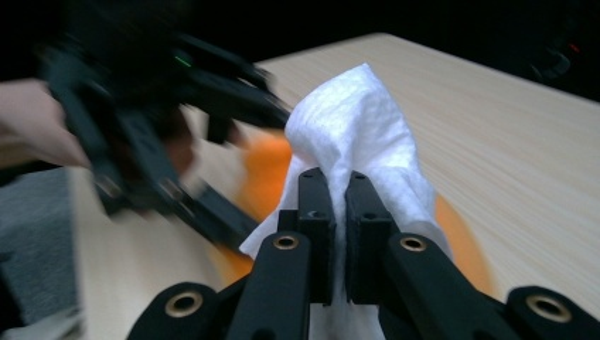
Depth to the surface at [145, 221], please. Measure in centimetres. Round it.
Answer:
27
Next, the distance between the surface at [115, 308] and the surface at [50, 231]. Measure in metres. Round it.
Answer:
1.23
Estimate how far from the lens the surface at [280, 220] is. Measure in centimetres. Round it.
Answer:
9
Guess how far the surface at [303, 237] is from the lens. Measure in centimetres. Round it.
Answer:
7
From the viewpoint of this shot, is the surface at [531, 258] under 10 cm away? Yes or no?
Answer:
no
